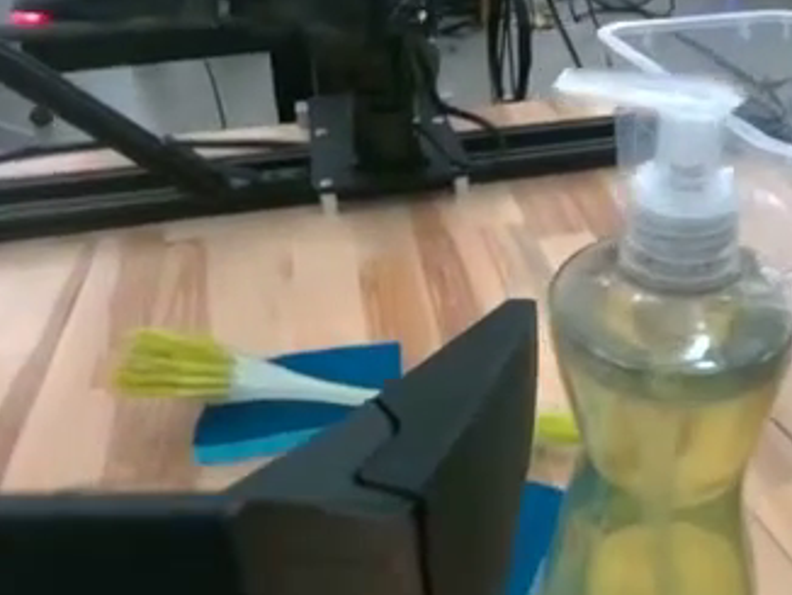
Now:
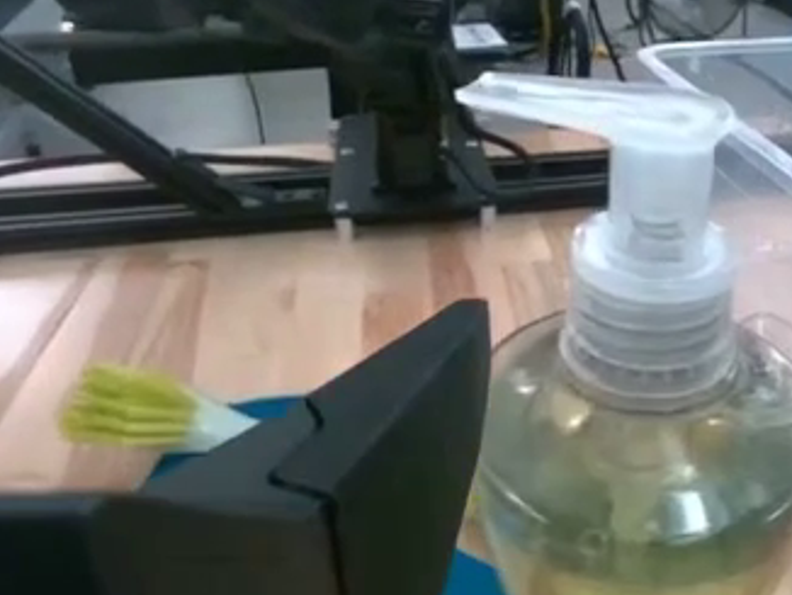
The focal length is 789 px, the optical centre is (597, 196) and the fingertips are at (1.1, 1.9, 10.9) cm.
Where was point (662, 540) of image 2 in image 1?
[693, 371]
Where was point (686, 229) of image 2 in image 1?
[706, 170]
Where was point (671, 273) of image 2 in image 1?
[699, 199]
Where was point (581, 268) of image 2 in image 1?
[637, 198]
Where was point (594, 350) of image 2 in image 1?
[648, 252]
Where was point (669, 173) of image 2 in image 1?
[696, 134]
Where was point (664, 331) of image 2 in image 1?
[695, 237]
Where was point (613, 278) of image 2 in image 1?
[661, 203]
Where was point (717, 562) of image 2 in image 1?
[730, 386]
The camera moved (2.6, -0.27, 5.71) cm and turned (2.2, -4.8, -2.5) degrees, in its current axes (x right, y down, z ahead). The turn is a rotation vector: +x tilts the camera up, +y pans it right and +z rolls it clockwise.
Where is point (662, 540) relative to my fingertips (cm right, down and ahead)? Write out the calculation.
Same point in image 1: (693, 371)
Lens distortion: small
With the camera's turn undone = (693, 371) rotated by (-2.2, 4.8, 2.5) degrees = (754, 411)
Disparity in y = 411 - 540 = -129 px
Pixels from centre = 411 - 196 = 215 px
Depth = (focal length * move down - pixels from centre * move ahead) / disparity = (789 * (-0.27) - 215 * 5.71) / (-129) = (-213.03 - 1227.65) / (-129) = -1440.68 / (-129) = 11.2 cm
Right of the camera = (x - centre x) * depth / focal length = (662 - 597) * 11.2 / 789 = 0.9 cm
Down from the camera = (y - centre y) * depth / focal length = (540 - 196) * 11.2 / 789 = 4.9 cm
From the fingertips = (right, down, depth) - fingertips = (0.9, 4.9, 11.2) - (1.1, 1.9, 10.9) = (-0.2, 3.0, 0.3) cm
Is that point where the fingertips would close? no
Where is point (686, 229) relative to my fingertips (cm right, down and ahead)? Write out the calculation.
Same point in image 1: (706, 170)
Lens distortion: small
With the camera's turn undone = (706, 170) rotated by (-2.2, 4.8, 2.5) degrees = (775, 206)
Disparity in x = 775 - 686 = 89 px
Pixels from centre = 775 - 597 = 178 px
Depth = (focal length * move right - pixels from centre * move ahead) / disparity = (789 * 2.6 - 178 * 5.71) / 89 = (2051.4 - 1016.38) / 89 = 1035.02 / 89 = 11.6 cm
Right of the camera = (x - centre x) * depth / focal length = (686 - 597) * 11.6 / 789 = 1.3 cm
Down from the camera = (y - centre y) * depth / focal length = (229 - 196) * 11.6 / 789 = 0.5 cm
From the fingertips = (right, down, depth) - fingertips = (1.3, 0.5, 11.6) - (1.1, 1.9, 10.9) = (0.2, -1.4, 0.7) cm
Is that point where the fingertips would close? maybe
